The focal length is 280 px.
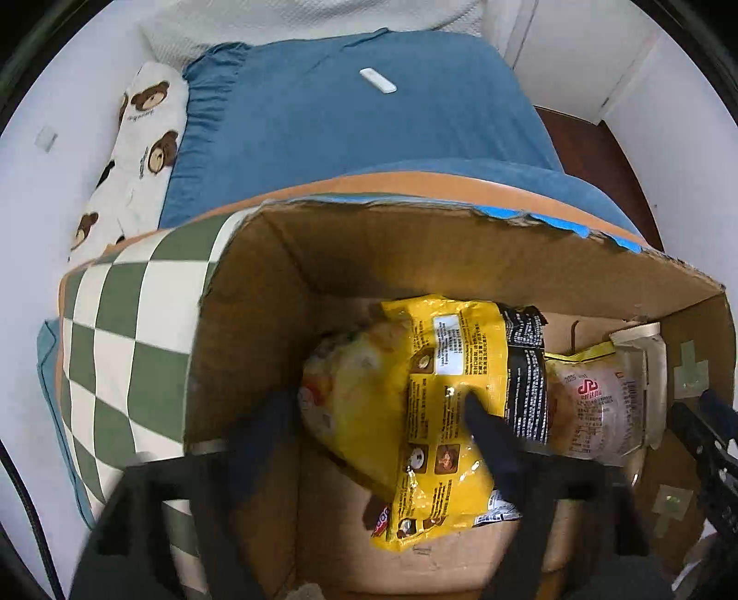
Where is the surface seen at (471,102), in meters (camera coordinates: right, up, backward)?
(0.298, 0.618, -0.629)

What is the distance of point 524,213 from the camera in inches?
3.34

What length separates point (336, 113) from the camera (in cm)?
63.3

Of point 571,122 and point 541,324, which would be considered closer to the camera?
point 541,324

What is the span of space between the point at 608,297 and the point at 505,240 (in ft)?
0.365

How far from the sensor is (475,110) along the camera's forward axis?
2.039ft

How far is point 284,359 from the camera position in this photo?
14.4cm

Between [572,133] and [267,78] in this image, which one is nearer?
[267,78]

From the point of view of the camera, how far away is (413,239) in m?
0.108

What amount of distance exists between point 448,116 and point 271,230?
761 mm

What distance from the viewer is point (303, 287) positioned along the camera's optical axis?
16.1 cm

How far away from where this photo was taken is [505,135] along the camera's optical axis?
59.8cm

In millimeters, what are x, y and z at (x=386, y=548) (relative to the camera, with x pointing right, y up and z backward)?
(10, -145, -128)

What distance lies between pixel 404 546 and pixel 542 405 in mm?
120

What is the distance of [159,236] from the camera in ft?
0.699

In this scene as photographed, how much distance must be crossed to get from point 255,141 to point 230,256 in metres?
0.730

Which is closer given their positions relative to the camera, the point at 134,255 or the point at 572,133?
the point at 134,255
